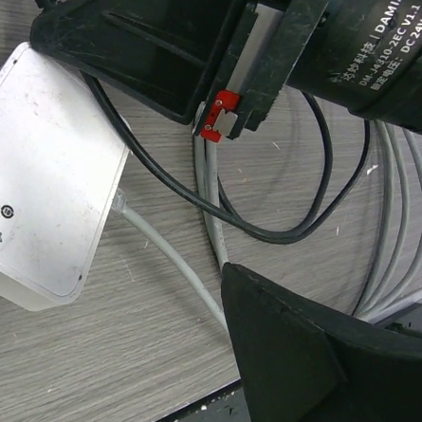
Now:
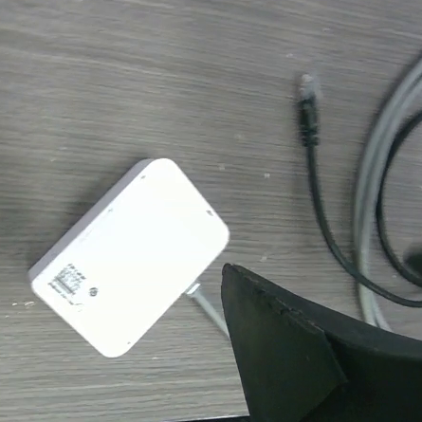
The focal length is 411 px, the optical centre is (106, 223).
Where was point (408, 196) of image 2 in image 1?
[263, 154]
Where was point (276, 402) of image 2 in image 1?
on the gripper
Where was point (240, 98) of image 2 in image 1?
hidden
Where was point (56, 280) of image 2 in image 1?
moved
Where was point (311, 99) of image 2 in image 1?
hidden
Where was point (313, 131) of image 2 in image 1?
hidden
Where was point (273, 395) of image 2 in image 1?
on the gripper
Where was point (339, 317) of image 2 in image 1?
on the gripper
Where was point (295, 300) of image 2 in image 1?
on the gripper
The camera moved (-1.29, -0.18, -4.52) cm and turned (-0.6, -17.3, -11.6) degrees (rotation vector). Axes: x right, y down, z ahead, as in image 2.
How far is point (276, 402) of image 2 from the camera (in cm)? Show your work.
In image 1: it moves with the camera, so can't triangulate
Depth by eye ≈ 10.3 cm
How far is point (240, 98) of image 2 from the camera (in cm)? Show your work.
In image 1: hidden, so can't triangulate
Depth by eye ≈ 25.6 cm
